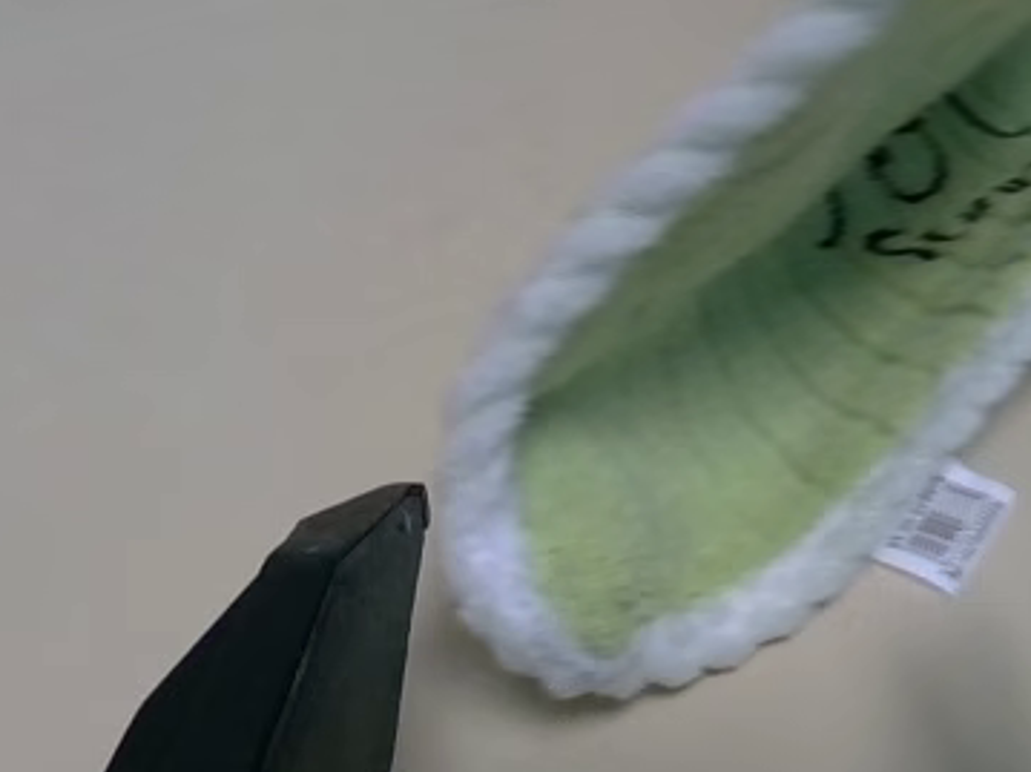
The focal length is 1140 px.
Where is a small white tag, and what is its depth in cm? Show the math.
Pixel: (957, 518)
Edges: (914, 505), (984, 551)
Span in pixels = √((984 - 914)² + (551 - 505)²) = 84 px
True span ≈ 1.4 cm
Depth = focal length · true span / span in pixels = 1140 · 1.4 / 84 = 19.0 cm
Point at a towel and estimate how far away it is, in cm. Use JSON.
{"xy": [937, 187], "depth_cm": 24.8}
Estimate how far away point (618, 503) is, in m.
0.192
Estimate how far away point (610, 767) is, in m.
0.159
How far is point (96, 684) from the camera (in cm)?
17.0
